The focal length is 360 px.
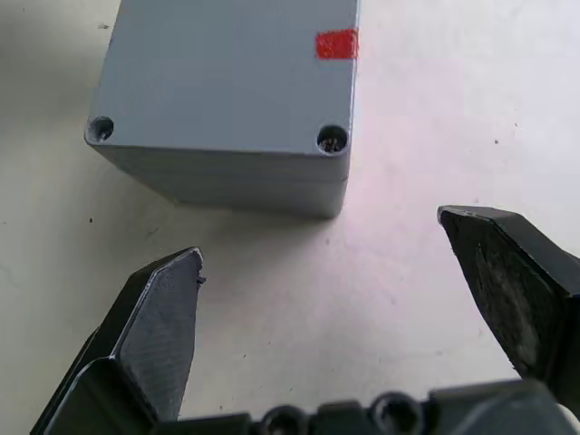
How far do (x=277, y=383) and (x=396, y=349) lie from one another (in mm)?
43

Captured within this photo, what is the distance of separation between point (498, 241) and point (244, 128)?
64mm

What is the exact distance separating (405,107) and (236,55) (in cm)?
8.2

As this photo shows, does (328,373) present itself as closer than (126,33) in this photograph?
No

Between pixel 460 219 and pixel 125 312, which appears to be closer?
pixel 125 312

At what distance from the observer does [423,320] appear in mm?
125

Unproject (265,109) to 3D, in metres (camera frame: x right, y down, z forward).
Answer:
(-0.006, -0.027, 0.088)

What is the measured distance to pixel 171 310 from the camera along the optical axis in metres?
0.081

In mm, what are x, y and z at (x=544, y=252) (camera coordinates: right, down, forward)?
(48, 7, 66)

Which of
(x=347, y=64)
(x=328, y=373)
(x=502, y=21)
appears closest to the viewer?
(x=347, y=64)

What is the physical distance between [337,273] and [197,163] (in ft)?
0.216

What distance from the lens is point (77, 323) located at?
0.127 m

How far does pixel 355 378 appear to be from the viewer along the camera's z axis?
0.120m

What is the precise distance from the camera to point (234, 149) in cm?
8.6

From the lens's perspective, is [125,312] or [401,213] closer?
[125,312]

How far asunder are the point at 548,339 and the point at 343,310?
0.235 ft

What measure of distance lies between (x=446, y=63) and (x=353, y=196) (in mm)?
73

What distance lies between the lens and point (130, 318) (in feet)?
0.219

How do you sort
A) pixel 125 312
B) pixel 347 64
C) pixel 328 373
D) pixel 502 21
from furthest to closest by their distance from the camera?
pixel 502 21, pixel 328 373, pixel 347 64, pixel 125 312

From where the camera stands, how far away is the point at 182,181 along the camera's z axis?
11.3 cm

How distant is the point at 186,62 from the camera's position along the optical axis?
0.309 feet

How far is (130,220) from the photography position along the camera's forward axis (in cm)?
13.8

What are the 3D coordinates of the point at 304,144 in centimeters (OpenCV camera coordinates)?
(0.3, -1.7, 8.5)
